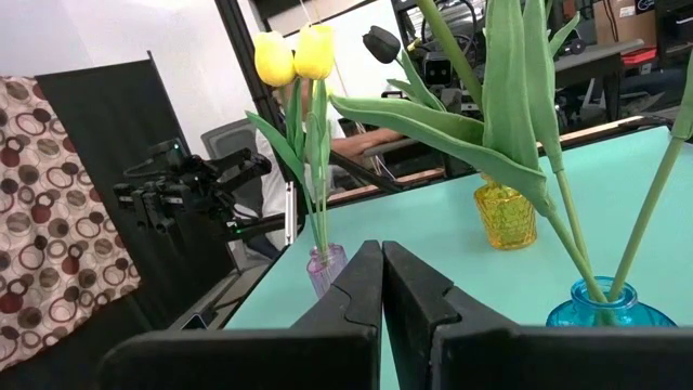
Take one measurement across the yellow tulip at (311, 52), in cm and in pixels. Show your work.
Actual span ≈ 3.6 cm
Endpoints: (296, 52), (332, 52)
Apparent span = 332 - 296 = 36 px
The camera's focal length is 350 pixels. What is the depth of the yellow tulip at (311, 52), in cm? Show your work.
Depth = focal length * actual span / apparent span = 350 * 3.6 / 36 = 35.0 cm
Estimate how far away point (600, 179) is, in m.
0.549
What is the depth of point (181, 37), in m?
2.838
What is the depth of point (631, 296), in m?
0.181
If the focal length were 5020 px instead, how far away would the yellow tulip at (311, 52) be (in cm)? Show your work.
Depth = focal length * actual span / apparent span = 5020 * 3.6 / 36 = 502.0 cm
